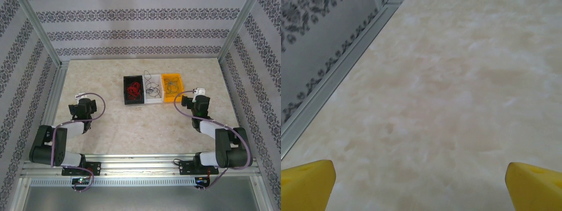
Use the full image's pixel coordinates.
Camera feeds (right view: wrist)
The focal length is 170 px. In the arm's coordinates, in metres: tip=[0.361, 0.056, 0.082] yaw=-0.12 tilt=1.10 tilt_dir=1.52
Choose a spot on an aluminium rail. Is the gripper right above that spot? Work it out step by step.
Aluminium rail: pixel (329, 83)
Spot straight below the gripper: (431, 194)
Error right in the picture ≈ -0.173 m
Error up in the picture ≈ 0.184 m
Picture right, in the arm's axes = (cos(yaw), sin(yaw)) = (cos(-0.12), sin(-0.12)) = (0.993, -0.120)
Picture up, in the arm's axes = (-sin(yaw), cos(yaw)) = (0.120, 0.993)
Move = error right × picture right + error up × picture up = -0.173 × (0.993, -0.120) + 0.184 × (0.120, 0.993) = (-0.150, 0.203) m
Goal = tip + move = (0.361, 0.056) + (-0.150, 0.203) = (0.211, 0.259) m
Length of the move = √((-0.150)² + 0.203²) = 0.252 m
Lined up (within 0.02 m)? 0.252 ≥ 0.02, so no
